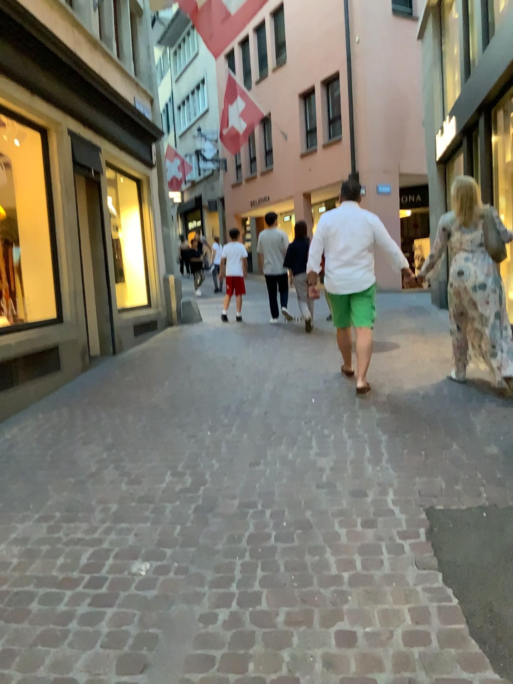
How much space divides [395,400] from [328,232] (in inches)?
58.0

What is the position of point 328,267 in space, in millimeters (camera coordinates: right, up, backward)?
(611, 561, -4742)

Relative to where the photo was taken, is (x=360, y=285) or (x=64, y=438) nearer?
(x=64, y=438)

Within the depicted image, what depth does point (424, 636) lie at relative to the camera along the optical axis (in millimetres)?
1855

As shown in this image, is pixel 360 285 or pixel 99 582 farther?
pixel 360 285

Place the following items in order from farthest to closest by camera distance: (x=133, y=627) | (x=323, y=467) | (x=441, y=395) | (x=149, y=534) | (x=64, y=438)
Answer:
(x=441, y=395)
(x=64, y=438)
(x=323, y=467)
(x=149, y=534)
(x=133, y=627)

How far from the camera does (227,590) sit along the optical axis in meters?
2.20

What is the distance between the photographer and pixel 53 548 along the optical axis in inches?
103

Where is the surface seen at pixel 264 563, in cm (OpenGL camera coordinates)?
(4, -95, -236)

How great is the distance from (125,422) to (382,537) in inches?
98.9

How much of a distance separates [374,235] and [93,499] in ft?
9.81

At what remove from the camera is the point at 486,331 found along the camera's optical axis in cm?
443

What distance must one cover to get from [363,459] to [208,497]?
97 cm

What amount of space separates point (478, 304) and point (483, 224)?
0.62 meters

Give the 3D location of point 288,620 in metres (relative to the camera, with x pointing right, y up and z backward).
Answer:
(0.12, -1.00, -1.99)

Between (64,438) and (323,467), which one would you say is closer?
(323,467)

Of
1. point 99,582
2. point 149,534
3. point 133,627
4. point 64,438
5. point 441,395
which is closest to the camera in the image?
point 133,627

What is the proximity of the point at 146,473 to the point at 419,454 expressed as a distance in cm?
164

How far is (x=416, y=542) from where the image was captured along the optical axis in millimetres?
2436

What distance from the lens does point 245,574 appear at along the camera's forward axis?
7.53 feet

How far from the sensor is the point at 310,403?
4.66 metres

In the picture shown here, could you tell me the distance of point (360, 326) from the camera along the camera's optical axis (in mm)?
4883

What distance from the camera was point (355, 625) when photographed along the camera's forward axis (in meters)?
1.94
